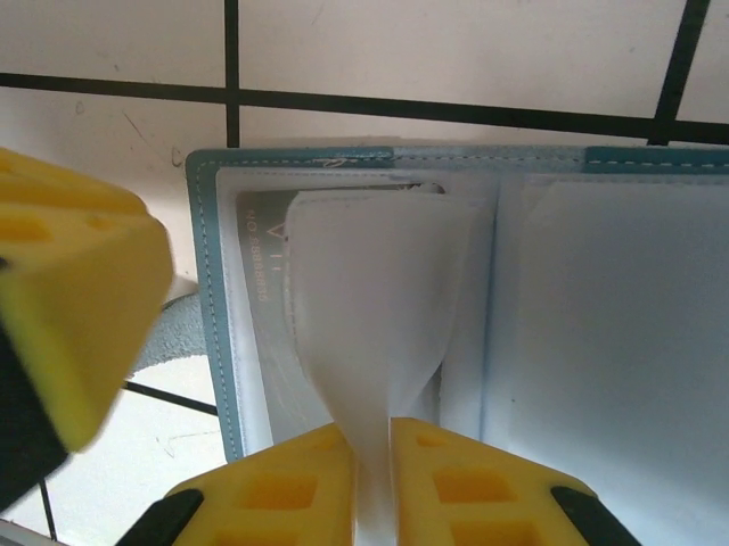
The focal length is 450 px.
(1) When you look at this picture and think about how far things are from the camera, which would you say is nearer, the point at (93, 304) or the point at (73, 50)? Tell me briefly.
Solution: That's the point at (93, 304).
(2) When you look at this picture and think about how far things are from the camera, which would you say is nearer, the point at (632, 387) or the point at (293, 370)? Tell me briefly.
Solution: That's the point at (632, 387).
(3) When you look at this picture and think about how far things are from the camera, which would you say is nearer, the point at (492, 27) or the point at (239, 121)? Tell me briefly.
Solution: That's the point at (492, 27).
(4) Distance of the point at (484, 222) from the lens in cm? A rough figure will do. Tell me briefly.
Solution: Approximately 10 centimeters.
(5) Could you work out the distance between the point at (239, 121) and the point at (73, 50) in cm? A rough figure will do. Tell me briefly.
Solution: roughly 6 centimeters
